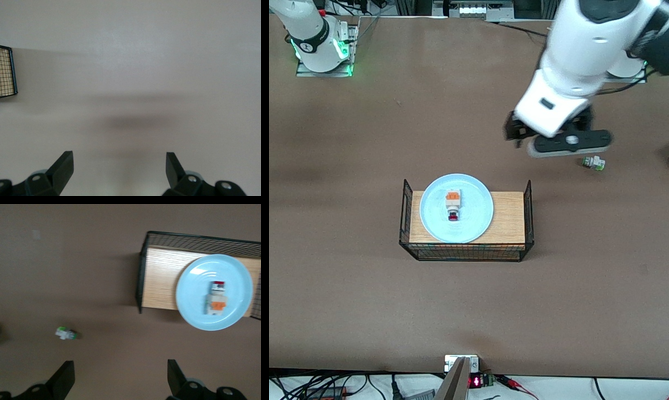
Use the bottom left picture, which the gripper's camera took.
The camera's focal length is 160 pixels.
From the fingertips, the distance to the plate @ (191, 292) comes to 28.5 centimeters.
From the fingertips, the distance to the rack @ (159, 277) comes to 27.0 centimeters.
